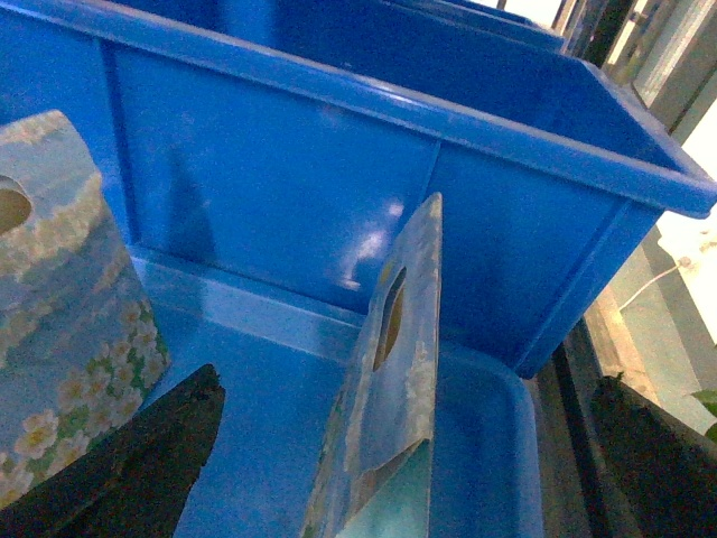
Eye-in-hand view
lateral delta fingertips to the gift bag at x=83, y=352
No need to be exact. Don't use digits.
fourteen centimetres to the left
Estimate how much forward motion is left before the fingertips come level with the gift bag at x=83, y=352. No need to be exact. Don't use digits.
eight centimetres
